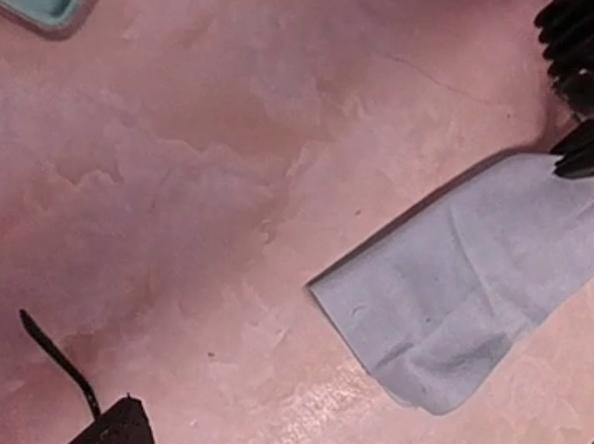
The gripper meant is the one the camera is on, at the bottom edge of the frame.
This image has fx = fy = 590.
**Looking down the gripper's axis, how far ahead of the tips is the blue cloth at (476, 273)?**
12.4 centimeters

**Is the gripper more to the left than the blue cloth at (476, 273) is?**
yes

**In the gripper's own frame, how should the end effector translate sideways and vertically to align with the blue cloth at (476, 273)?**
4.0 centimeters right, then 6.4 centimeters down

